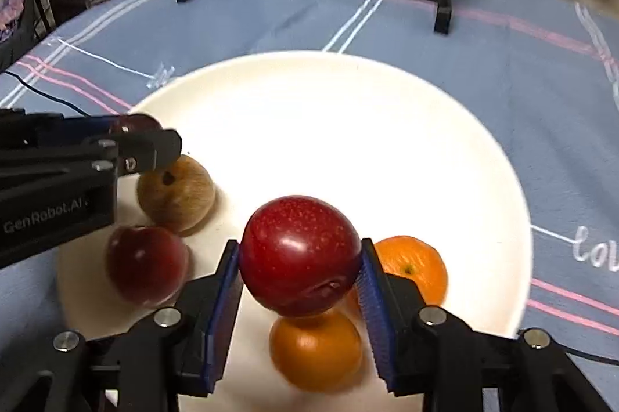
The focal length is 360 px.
[request] If this photo were rotated 180 degrees, would the red apple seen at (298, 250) end up to the left or right of the brown fruit seen at (176, 195)?
[reply] left
[request] If I nudge the brown fruit seen at (176, 195) closer to the red apple, which way does it travel in the photo, right or left?
[reply] right
[request] If an ultrasonic sensor beside the lens pinged both, which echo would return first: the brown fruit seen at (176, 195) or the red apple?
[reply] the red apple
[request] Is `depth(the red apple) - depth(the brown fruit seen at (176, 195))` positive or negative?
[reply] negative
